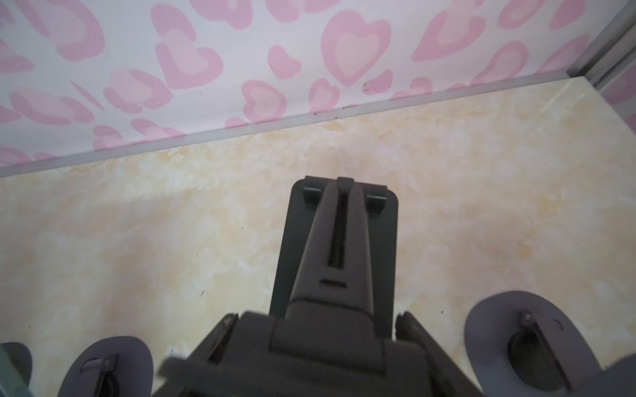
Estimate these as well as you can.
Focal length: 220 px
(1) How far away does the empty folding stand @ <291, 247> sit from the point where this was shot? (Unit: cm) No need to be exact. Answer in JSON.
Solution: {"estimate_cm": 14}
(2) What depth does the camera see the empty disc stand @ <489, 330> at? (Unit: cm) No need to be exact. Answer in JSON.
Solution: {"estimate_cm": 17}
(3) Need depth of pixel <522, 93> from the camera. (Unit: cm) No need to be exact. Answer in JSON.
Solution: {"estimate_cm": 26}
(4) Pixel <202, 228> or pixel <328, 301>, farther from camera? Answer in JSON.
Solution: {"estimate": "pixel <202, 228>"}
